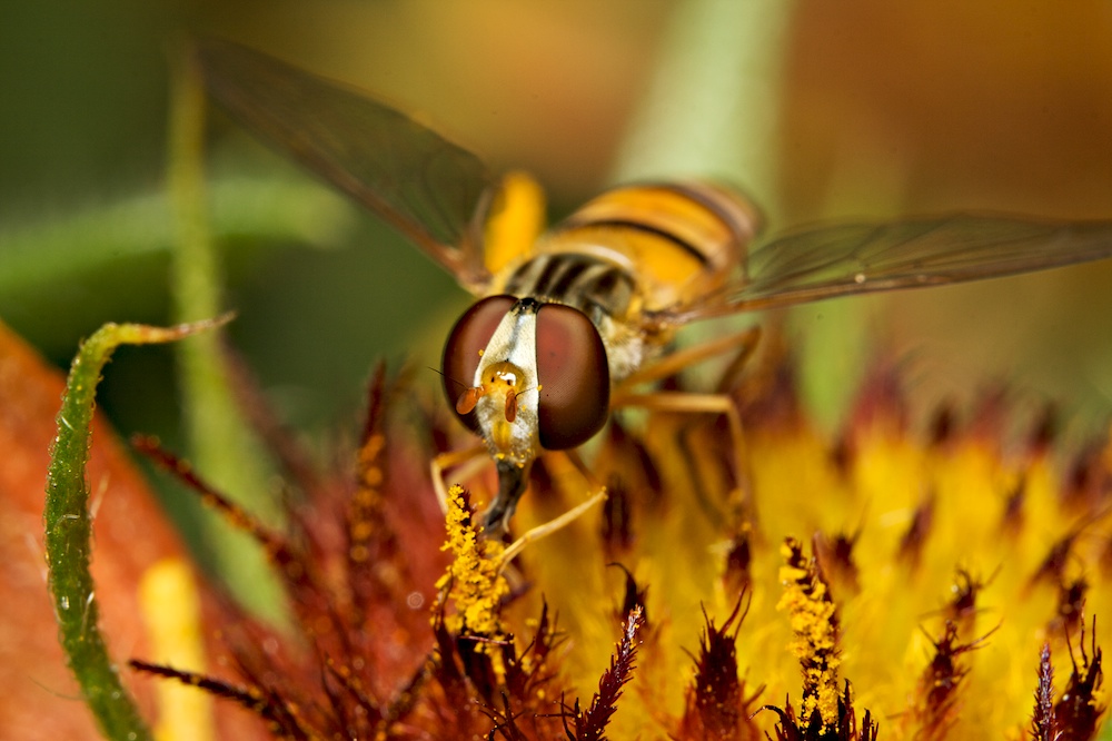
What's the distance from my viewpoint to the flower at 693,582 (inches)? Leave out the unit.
1.2
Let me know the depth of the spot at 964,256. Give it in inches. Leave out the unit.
1.2
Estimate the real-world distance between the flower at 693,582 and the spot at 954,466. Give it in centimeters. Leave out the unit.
0.7
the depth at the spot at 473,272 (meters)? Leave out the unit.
0.034
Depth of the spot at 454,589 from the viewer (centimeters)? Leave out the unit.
2.7
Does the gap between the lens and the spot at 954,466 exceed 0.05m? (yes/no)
No
